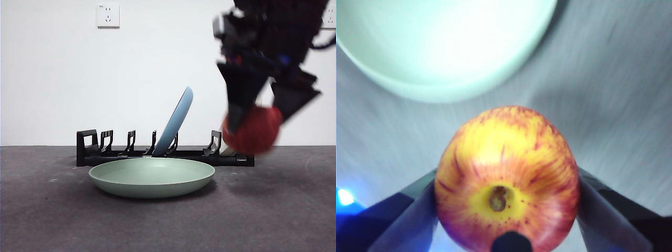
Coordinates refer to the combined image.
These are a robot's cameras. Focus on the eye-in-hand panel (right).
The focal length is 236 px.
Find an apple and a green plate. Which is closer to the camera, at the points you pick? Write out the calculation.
Apple: at (506, 176), depth ≈ 8.7 cm
Green plate: at (441, 42), depth ≈ 20.5 cm
Compare the depths: 8.7 < 20.5
Answer: apple
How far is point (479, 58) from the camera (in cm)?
20.1
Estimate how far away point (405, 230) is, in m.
0.085
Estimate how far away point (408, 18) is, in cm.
20.6
